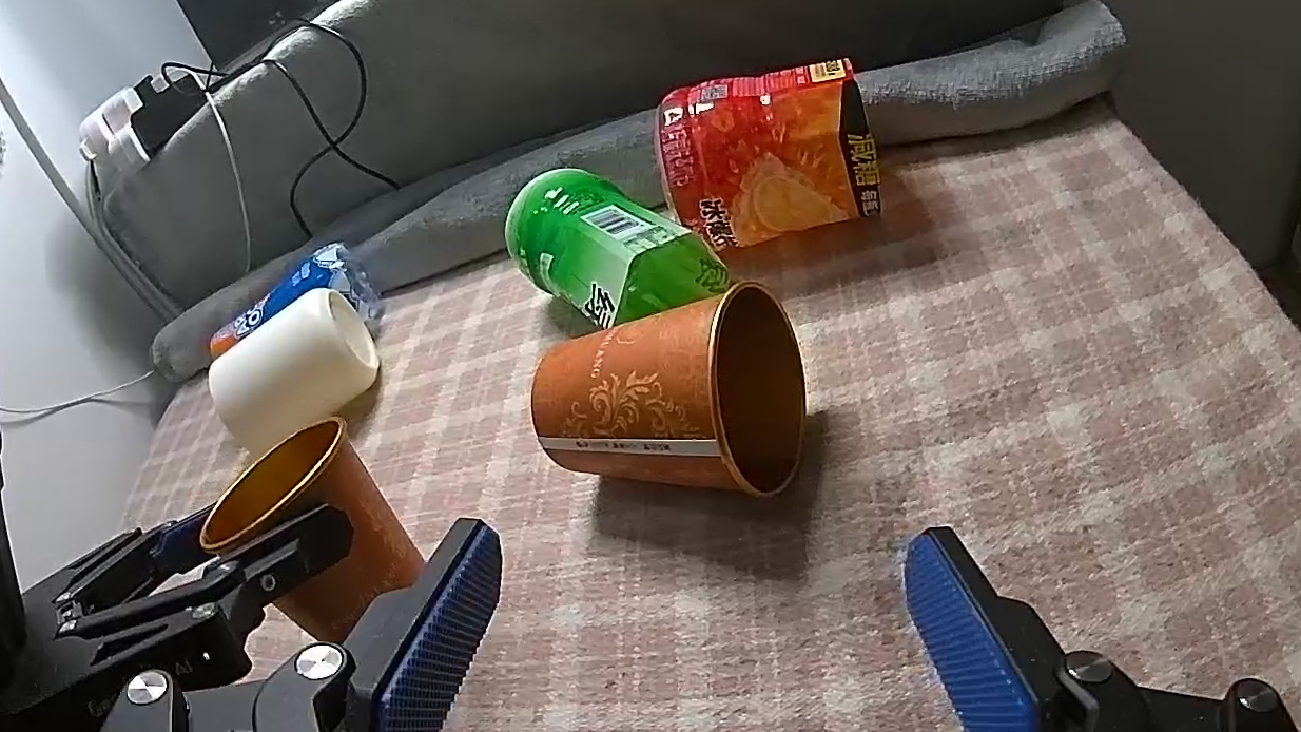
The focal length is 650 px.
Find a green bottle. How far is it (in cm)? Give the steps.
Pixel: (603, 251)
Opposite edges: (578, 313), (643, 206)
Apparent span = √((643 − 578)² + (313 − 206)²) = 125 px
True span ≈ 5.6 cm
Distance from the camera = focal length × true span ÷ apparent span = 650 × 5.6 ÷ 125 = 29.1 cm
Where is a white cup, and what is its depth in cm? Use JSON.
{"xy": [292, 372], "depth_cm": 32.3}
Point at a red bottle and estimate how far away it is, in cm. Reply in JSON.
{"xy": [763, 161], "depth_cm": 27.4}
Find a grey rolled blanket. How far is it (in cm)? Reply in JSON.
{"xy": [990, 77], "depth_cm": 30.7}
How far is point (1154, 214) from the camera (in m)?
0.250
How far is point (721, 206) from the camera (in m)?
0.286
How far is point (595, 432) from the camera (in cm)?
22.0
